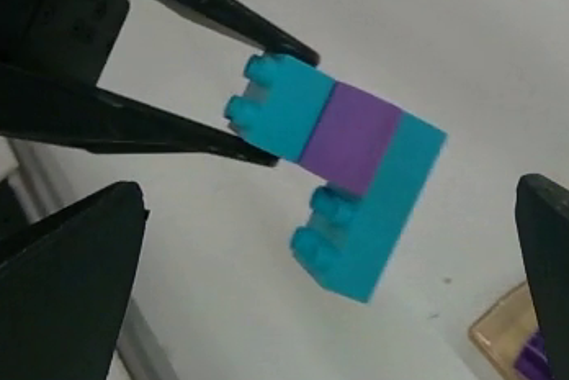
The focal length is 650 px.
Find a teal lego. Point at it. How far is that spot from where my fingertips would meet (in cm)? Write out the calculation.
Where the fingertips would meet: at (328, 191), depth ≈ 14.9 cm
Teal lego: at (345, 243), depth ≈ 21.4 cm
Forward = object depth − fingertip depth = 21.4 − 14.9 = 6.5 cm
Right of the fingertips ≈ 0.3 cm
Down from the fingertips ≈ 2.6 cm
Straight-line distance = √(forward² + right² + down²) = √(6.5² + 0.3² + 2.6²) = 7.0 cm
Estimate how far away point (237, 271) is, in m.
0.533
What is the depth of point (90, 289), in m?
0.119
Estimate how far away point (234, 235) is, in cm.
54.9
